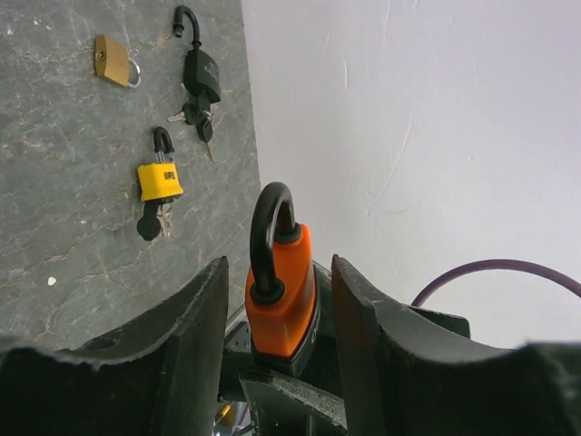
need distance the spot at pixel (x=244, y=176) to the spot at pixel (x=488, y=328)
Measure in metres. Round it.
Approximately 0.52 m
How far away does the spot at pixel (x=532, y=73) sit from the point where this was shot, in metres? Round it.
Approximately 0.62 m
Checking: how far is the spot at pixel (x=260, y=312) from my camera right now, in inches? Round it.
Approximately 5 in
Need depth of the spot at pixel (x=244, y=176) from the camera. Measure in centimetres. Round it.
Approximately 66 cm
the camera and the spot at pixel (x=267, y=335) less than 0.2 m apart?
Yes
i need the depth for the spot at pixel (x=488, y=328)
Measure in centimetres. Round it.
Approximately 72 cm
